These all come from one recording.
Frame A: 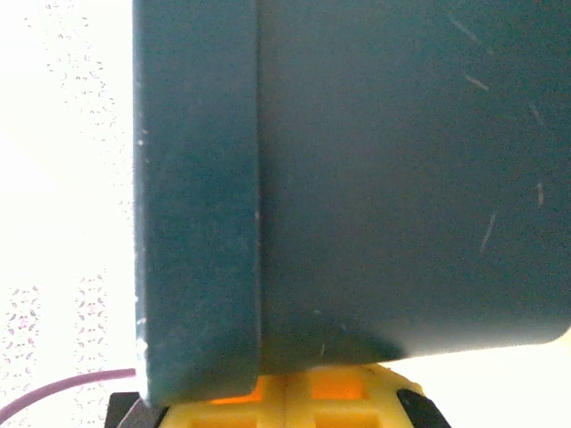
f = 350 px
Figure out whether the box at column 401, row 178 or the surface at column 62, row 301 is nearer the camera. the box at column 401, row 178
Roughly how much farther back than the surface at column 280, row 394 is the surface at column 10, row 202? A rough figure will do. 58 cm
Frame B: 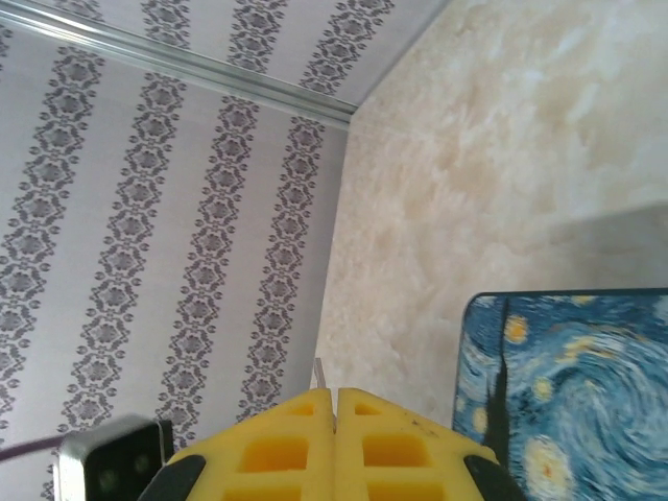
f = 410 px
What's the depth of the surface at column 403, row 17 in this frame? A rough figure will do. 56 cm
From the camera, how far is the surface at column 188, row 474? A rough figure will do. 6 cm
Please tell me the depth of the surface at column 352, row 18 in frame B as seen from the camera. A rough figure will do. 58 cm
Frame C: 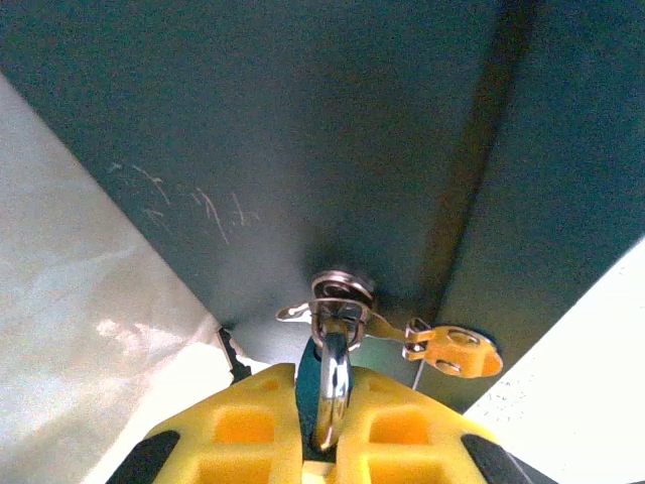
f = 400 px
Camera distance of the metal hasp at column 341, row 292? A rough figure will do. 7 cm
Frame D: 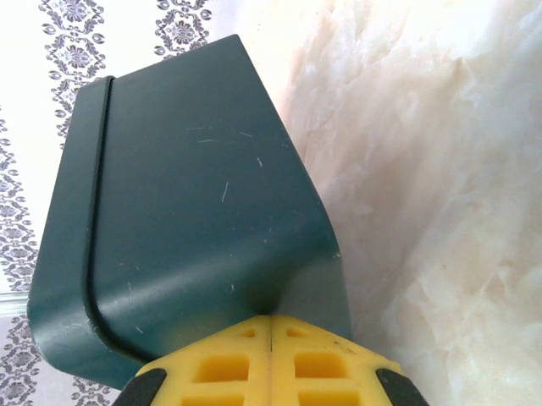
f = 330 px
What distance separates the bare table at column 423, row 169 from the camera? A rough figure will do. 16 cm
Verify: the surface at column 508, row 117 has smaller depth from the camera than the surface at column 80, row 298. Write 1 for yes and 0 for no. 0
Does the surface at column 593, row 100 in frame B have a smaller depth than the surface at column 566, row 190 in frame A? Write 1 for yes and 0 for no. 0
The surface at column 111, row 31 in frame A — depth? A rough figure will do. 44 cm
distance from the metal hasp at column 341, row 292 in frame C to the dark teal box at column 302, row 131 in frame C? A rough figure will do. 3 cm
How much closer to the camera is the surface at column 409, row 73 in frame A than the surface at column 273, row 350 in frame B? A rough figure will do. 68 cm
